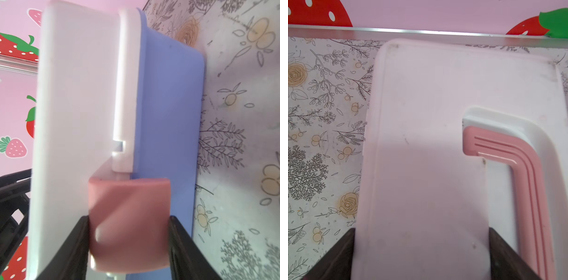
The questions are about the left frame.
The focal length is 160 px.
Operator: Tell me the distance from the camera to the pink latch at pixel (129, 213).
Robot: Approx. 0.083 metres
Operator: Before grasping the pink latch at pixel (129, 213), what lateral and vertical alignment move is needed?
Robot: Right by 0.001 metres and up by 0.016 metres
